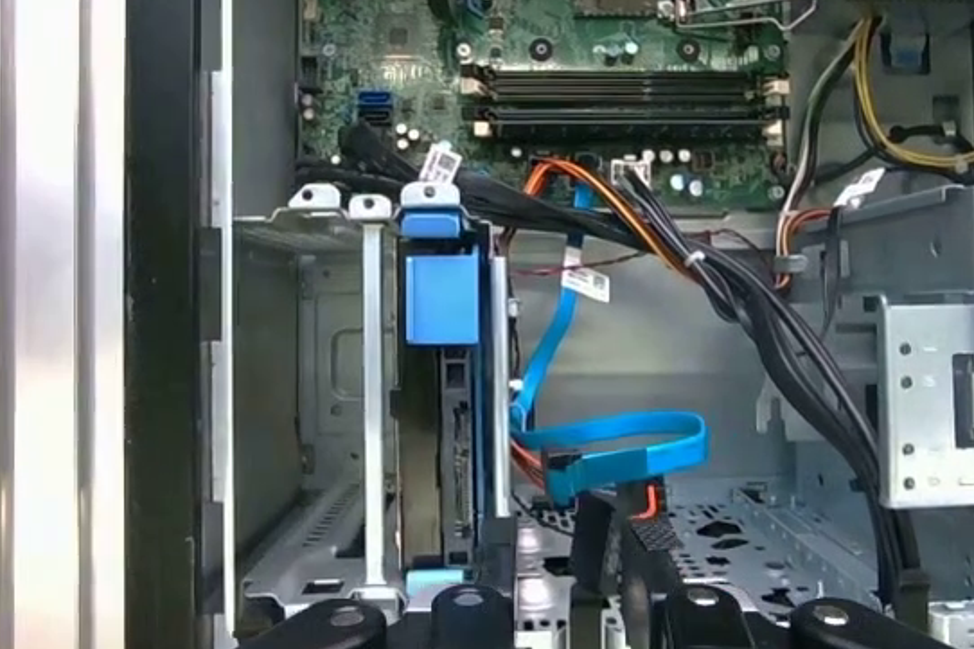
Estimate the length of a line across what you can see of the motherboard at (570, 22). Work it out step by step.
Real size ≈ 24.1 cm
Opposite edges: (302, 19), (789, 25)
Apparent size = √((789 - 302)² + (25 - 19)²) = 487 px
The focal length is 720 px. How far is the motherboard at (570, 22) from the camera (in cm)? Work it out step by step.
Distance = focal length × real size / apparent size = 720 × 24.1 / 487 = 35.6 cm
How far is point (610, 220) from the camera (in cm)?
30.9
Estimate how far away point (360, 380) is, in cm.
36.3
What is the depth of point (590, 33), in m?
0.359
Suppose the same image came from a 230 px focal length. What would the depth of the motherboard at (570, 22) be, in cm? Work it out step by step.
Distance = focal length × real size / apparent size = 230 × 24.1 / 487 = 11.4 cm
